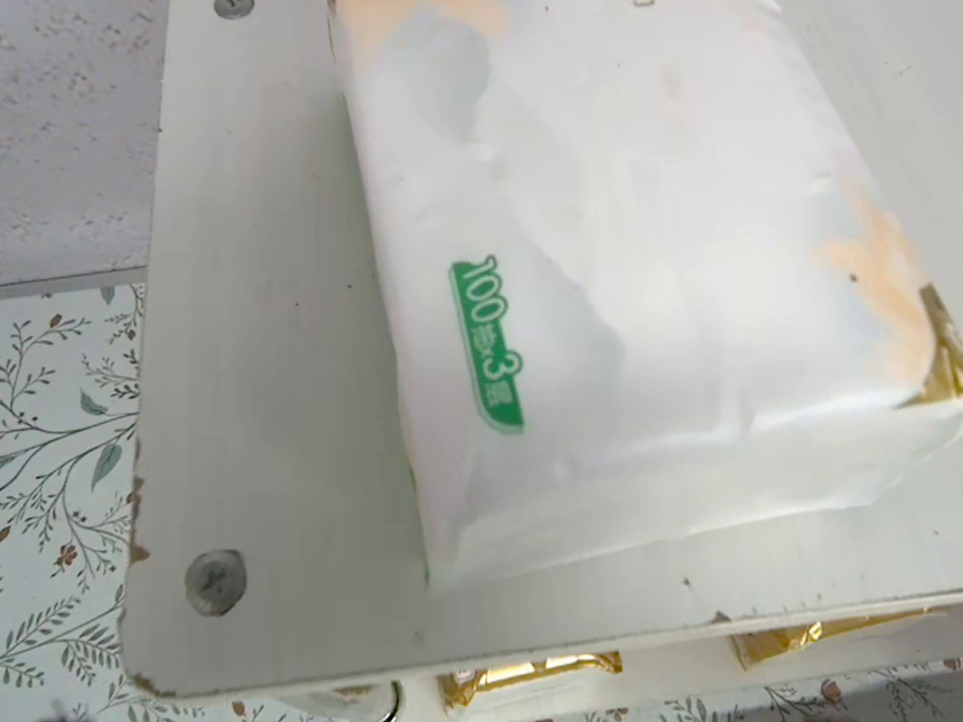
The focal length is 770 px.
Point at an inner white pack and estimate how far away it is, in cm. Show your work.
Position in the image: (667, 320)
Edge pixels: (375, 246), (861, 158)
Apparent span = sqrt((861 - 375)**2 + (246 - 158)**2) = 494 px
Actual span ~ 8.5 cm
Distance = focal length * actual span / apparent span = 770 * 8.5 / 494 = 13.2 cm
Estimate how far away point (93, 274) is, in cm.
59.6
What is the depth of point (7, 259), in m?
0.59
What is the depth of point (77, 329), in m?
0.57
